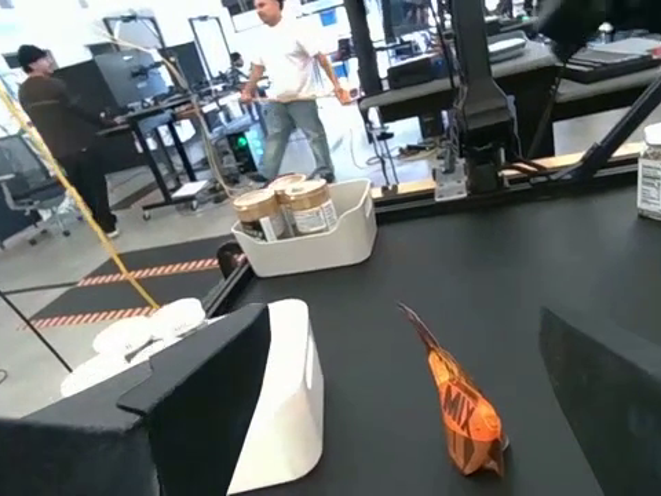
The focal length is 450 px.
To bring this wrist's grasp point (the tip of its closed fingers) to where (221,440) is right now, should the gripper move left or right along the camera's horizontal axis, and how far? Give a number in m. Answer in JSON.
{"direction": "left", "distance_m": 0.038}

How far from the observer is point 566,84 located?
3.142 ft

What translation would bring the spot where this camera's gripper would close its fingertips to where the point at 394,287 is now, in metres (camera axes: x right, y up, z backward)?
(0.060, -0.028, -0.432)

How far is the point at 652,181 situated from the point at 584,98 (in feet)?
1.688

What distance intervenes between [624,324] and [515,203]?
0.312 meters

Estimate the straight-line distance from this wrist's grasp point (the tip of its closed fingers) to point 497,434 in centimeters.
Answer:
19.8

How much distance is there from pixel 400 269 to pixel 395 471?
29.5cm

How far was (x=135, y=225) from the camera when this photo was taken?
4.353m

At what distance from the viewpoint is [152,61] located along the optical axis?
425.4cm

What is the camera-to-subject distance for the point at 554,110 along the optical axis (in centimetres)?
94.1

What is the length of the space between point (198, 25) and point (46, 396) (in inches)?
141.32

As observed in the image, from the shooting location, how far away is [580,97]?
0.910 m

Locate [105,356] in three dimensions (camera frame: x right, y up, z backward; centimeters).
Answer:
(-17.5, -8.5, -36.1)

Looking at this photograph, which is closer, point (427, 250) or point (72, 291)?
point (427, 250)

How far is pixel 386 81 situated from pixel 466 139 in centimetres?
47.4

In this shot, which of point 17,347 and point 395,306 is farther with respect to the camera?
point 17,347

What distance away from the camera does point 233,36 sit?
14.439 feet

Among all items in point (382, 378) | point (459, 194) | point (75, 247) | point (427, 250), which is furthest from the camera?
point (75, 247)

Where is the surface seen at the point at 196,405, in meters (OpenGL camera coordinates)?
(-0.021, -0.025, -0.072)

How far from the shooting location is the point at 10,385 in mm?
2299

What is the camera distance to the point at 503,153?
67.3cm

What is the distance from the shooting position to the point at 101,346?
370mm

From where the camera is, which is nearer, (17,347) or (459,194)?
(459,194)

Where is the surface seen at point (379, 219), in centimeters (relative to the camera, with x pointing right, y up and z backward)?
(8.1, 4.6, -72.3)

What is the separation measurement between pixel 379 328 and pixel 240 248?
1.061 ft

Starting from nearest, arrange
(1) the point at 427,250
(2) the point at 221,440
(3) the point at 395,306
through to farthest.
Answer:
(2) the point at 221,440, (3) the point at 395,306, (1) the point at 427,250

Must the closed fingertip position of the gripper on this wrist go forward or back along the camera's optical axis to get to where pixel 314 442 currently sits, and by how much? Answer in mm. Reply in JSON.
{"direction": "forward", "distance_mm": 228}
